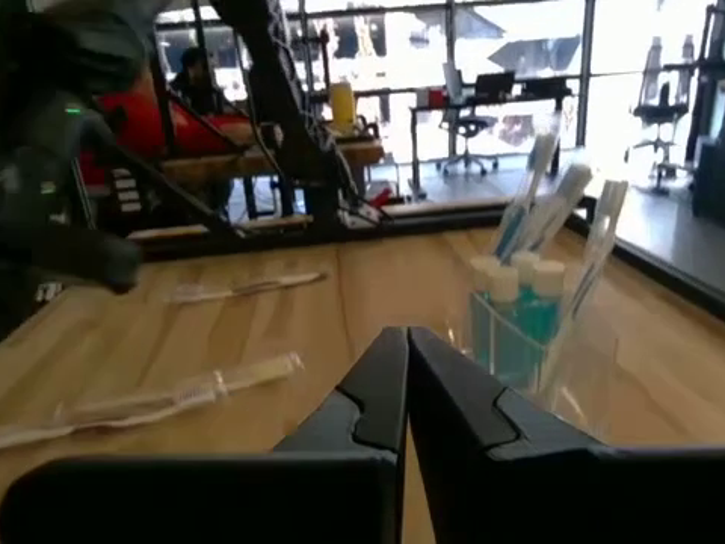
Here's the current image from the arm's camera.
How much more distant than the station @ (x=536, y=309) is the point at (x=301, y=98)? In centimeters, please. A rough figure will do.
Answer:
Approximately 27 cm
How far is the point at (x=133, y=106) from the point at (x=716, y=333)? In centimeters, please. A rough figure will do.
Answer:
Approximately 183 cm
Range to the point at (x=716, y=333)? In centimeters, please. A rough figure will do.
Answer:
Approximately 44 cm
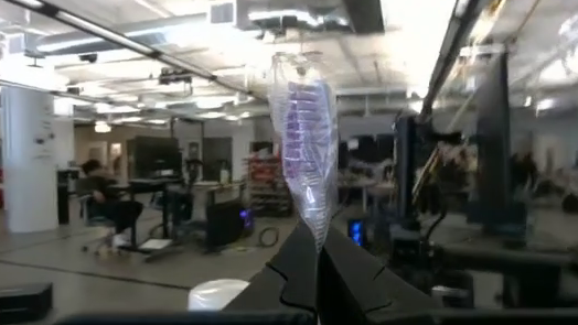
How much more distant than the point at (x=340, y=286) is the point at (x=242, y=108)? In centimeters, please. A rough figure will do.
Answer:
Approximately 511 cm
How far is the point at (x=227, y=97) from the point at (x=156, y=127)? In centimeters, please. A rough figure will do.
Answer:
Approximately 111 cm
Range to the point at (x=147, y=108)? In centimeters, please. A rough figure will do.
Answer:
Approximately 506 cm
